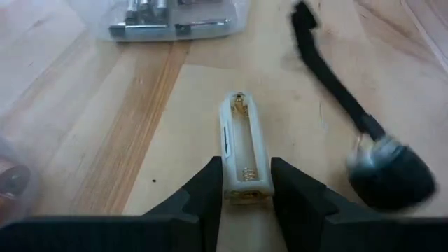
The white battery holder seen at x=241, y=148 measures 0.8 inches across.
